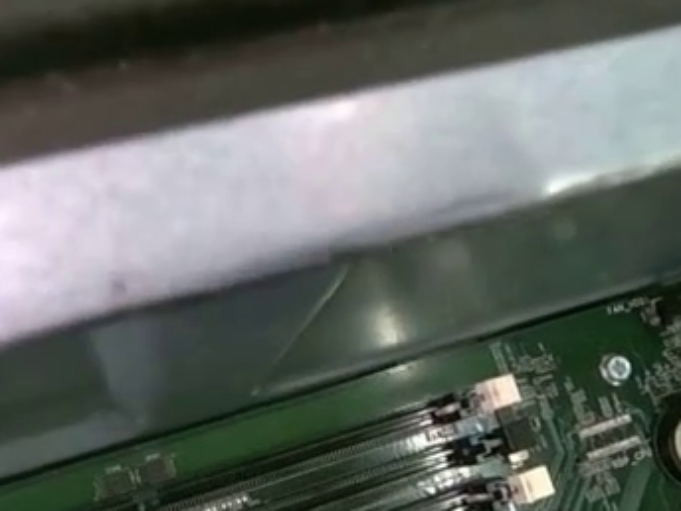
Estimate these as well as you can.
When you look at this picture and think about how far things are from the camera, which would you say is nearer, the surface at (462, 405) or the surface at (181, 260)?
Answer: surface at (181, 260)
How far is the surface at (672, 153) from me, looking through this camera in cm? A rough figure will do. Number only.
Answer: 4
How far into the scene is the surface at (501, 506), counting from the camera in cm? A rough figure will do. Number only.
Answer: 17
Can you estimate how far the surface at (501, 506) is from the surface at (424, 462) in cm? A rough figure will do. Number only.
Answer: 2
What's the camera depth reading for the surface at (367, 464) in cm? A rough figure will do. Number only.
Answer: 18
